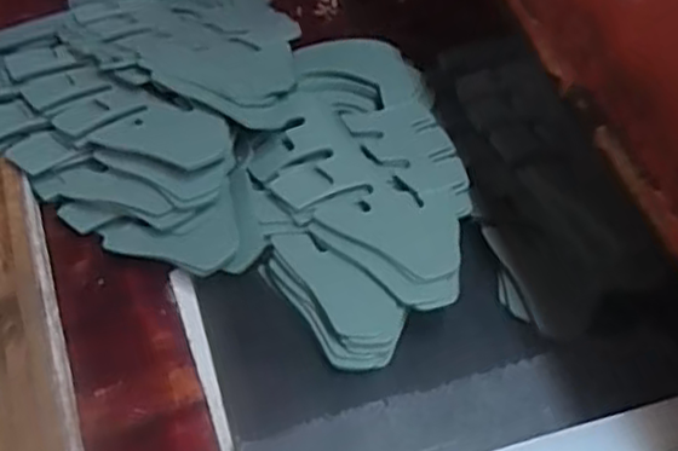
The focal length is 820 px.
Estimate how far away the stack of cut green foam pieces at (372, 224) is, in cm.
46.0
